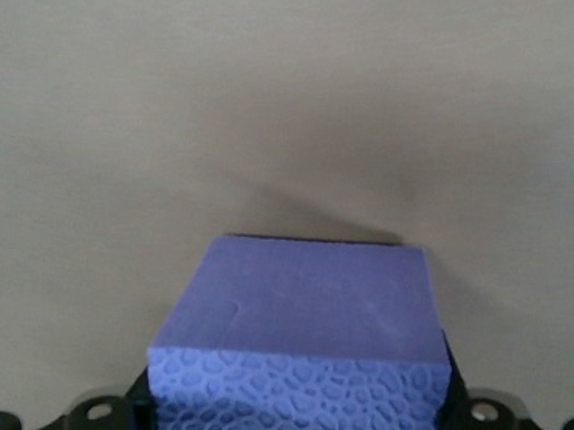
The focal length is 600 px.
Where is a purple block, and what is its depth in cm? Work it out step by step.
Location: (300, 368)
Endpoints: (149, 375), (449, 375)
Span in pixels = 449 - 149 = 300 px
Actual span ≈ 6.1 cm
Depth = focal length · actual span / span in pixels = 600 · 6.1 / 300 = 12.2 cm
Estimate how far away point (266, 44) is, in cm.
16.5
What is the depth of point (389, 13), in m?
0.163
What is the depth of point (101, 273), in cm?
17.8
